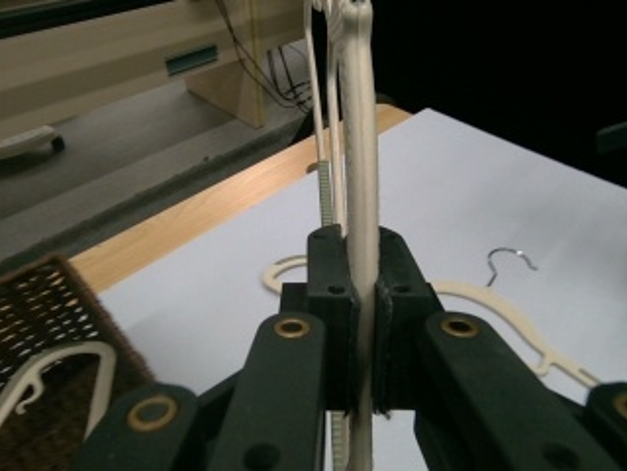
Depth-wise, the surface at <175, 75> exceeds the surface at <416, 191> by 0.93 m.
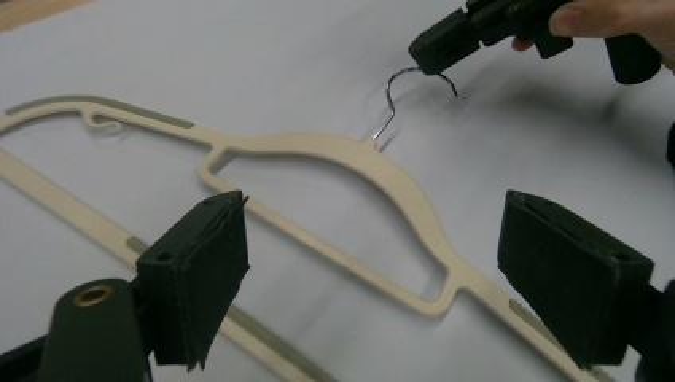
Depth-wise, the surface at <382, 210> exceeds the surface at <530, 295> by 0.11 m.
